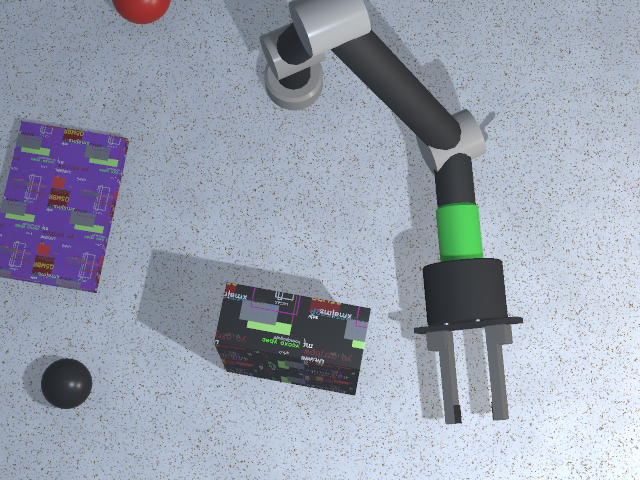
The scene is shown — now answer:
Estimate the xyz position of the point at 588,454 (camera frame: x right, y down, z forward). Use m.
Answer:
(0.302, 0.242, 1.476)

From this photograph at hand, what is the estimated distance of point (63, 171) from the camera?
1.543 meters

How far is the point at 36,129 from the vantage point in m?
1.556

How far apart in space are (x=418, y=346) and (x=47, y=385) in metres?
0.420

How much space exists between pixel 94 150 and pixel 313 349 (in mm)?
411

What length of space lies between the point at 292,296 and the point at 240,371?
184mm

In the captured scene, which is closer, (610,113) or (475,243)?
(475,243)

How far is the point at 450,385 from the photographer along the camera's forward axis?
136.7cm

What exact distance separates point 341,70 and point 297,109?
0.246ft

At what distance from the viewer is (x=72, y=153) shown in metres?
1.549

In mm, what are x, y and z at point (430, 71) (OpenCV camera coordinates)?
(134, -205, 1592)

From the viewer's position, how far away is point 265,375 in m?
1.470

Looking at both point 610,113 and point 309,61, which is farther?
point 610,113

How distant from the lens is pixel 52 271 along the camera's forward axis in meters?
1.513

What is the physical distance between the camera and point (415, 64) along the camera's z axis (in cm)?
159.4

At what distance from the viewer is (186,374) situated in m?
1.499

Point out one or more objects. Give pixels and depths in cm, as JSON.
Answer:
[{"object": "box", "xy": [291, 338], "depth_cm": 131.8}, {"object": "book", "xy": [60, 205], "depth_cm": 153.3}]

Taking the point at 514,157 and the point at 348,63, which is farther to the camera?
the point at 514,157
